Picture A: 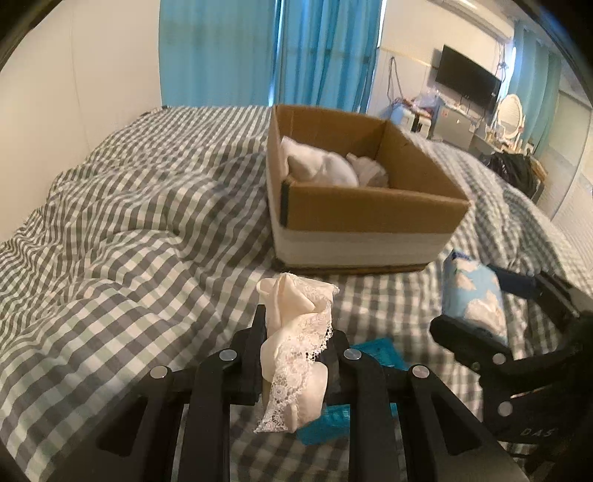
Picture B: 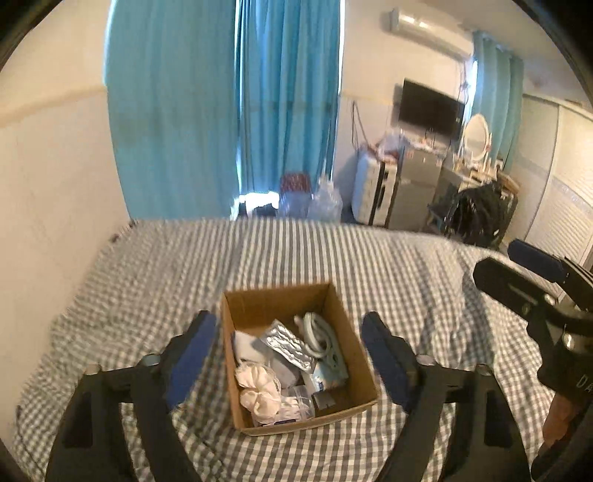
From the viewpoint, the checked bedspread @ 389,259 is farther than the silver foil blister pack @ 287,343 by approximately 21.4 centimeters.
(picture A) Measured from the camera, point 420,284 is 22.3 centimeters away.
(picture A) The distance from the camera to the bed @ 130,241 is 18.7 centimeters.
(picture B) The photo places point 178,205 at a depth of 110.1 centimeters.
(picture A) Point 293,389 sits 6.7 centimeters from the camera.
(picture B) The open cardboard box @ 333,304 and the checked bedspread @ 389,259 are 26.7 centimeters apart.
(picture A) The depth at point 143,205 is 20.9 centimeters.
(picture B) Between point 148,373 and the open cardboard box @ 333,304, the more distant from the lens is the open cardboard box @ 333,304.
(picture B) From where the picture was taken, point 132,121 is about 61.3 centimeters away.
